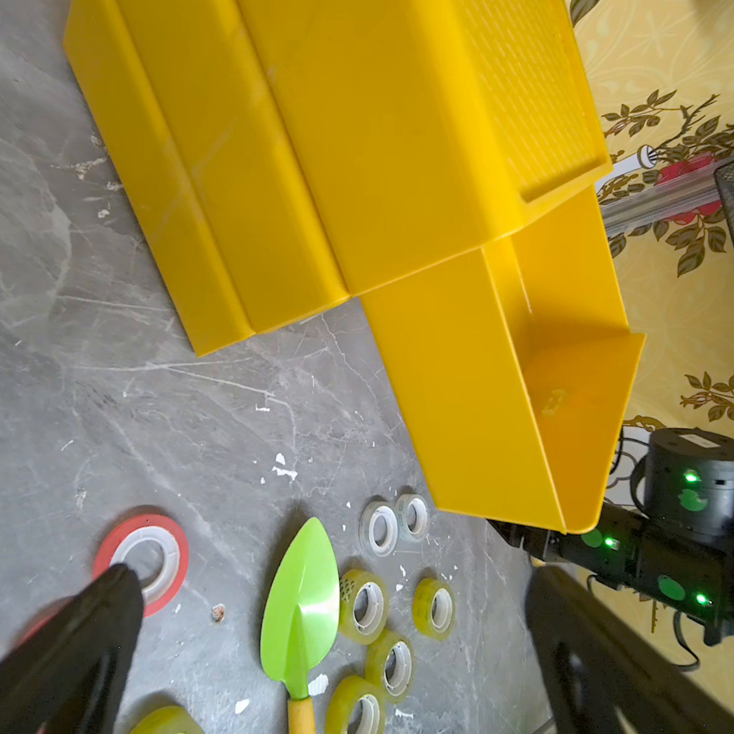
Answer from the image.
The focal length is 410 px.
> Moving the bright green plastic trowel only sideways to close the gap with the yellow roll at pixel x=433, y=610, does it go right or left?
Right.
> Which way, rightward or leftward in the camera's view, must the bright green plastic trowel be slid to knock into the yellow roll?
Rightward.
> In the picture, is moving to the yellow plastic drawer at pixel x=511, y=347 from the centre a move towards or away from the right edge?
Towards.
